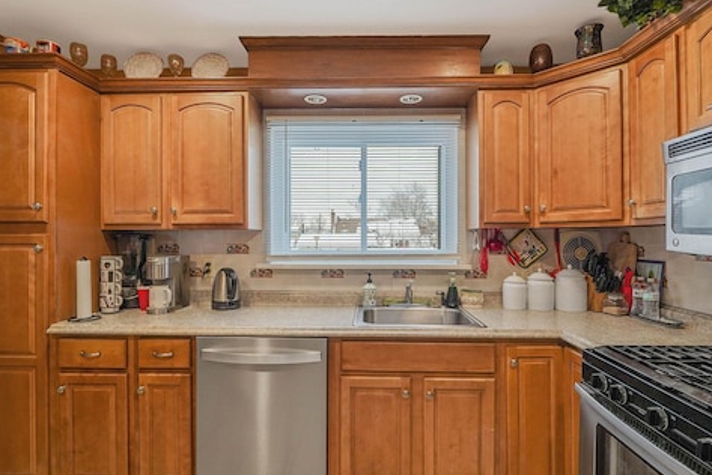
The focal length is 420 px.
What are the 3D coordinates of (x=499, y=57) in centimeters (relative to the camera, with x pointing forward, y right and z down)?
(250, 86, -108)

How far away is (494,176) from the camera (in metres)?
2.30

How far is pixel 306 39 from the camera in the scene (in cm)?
225

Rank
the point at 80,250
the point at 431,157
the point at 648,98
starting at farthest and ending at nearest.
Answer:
the point at 431,157
the point at 80,250
the point at 648,98

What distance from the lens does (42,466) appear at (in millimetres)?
2095

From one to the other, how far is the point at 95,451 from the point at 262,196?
5.19ft

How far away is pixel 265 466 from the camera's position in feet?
6.73

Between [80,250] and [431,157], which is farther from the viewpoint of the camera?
[431,157]

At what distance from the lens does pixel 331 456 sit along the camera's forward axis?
2046 mm

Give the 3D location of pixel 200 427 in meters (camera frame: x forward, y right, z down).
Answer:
(2.05, -0.73, 0.90)

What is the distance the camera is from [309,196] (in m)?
2.77

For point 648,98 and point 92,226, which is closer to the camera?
point 648,98

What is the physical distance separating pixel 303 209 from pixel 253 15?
116 centimetres

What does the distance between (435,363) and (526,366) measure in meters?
0.42

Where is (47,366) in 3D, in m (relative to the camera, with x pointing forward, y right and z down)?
(2.10, -1.49, 0.62)

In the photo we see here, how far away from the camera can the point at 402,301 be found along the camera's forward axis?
8.60 feet

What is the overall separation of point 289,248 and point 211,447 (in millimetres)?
1193

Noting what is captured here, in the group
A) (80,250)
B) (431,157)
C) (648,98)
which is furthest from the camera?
(431,157)

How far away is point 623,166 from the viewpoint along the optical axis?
1.99m

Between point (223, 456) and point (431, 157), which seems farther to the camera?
point (431, 157)

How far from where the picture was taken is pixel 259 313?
242 cm

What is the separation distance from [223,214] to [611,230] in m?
2.28

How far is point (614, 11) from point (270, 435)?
243cm
